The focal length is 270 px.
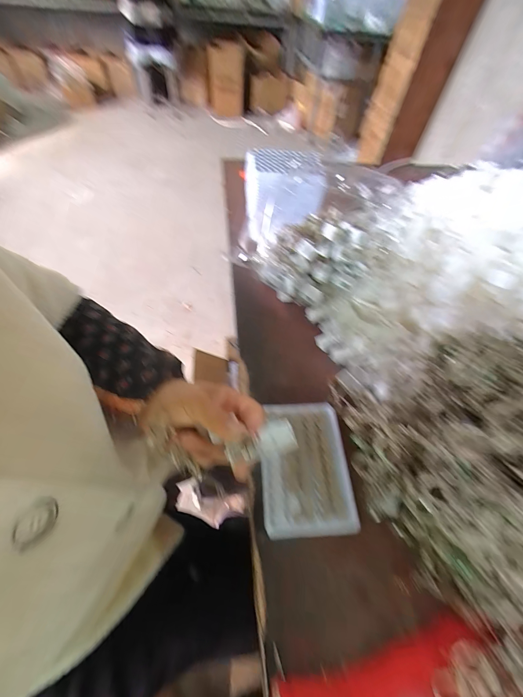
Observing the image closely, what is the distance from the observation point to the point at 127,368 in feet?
0.881

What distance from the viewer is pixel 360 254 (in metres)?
0.382

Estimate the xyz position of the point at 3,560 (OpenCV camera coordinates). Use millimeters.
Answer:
(-137, 112, 144)

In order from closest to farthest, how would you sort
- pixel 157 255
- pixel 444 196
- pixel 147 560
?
pixel 147 560 < pixel 444 196 < pixel 157 255

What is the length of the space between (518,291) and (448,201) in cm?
35.5

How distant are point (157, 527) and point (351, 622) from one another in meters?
0.253

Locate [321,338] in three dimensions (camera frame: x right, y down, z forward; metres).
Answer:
(0.090, -0.015, 0.414)

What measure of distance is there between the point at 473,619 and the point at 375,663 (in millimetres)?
89

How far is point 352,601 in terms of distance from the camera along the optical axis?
0.812 ft

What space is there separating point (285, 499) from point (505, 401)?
0.219m

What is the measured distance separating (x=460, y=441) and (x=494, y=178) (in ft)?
1.760

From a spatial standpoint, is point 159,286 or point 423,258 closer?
point 423,258

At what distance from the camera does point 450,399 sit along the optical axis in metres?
0.266

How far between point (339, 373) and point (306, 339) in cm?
7.8

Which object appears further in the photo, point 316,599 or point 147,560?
point 147,560

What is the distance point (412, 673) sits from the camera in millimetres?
222

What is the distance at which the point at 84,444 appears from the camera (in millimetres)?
212

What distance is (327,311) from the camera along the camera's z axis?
1.388ft

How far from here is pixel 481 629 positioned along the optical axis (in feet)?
0.730

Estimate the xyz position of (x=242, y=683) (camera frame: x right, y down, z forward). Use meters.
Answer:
(-0.033, 0.583, 0.474)

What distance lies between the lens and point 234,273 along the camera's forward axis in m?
1.476

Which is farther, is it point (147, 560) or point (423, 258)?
point (423, 258)

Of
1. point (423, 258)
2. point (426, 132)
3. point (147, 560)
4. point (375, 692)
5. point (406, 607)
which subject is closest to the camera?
point (375, 692)
